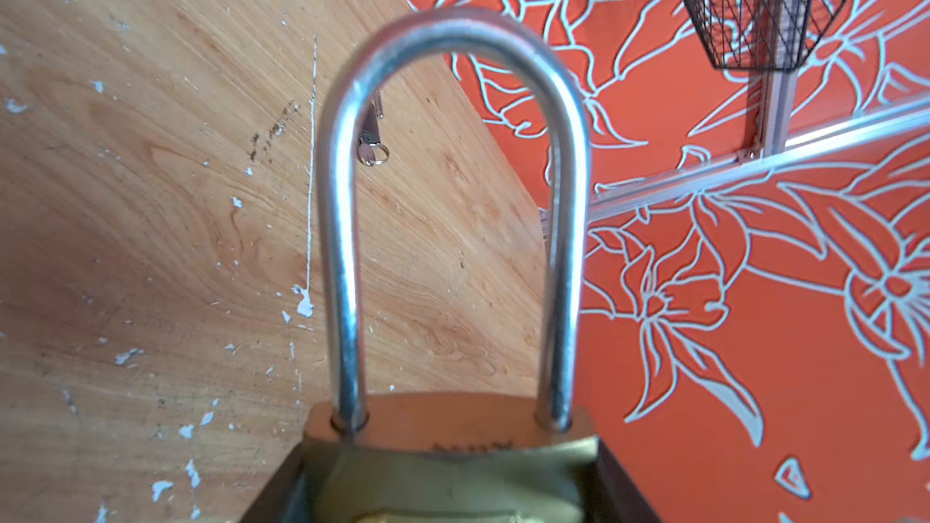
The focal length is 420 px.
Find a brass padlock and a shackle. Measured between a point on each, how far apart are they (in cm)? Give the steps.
Brass padlock: at (397, 480), depth: about 7.2 cm
Shackle: at (440, 31), depth: about 6.3 cm
Offset in the image plane: about 6.8 cm
Depth offset = 7.2 - 6.3 = 0.9 cm
Straight-line distance = sqrt(offset in the image plane^2 + depth offset^2) = sqrt(6.8^2 + 0.9^2) = 6.9 cm
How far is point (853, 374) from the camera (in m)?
0.559
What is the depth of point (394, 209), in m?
0.327
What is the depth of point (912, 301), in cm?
56.1
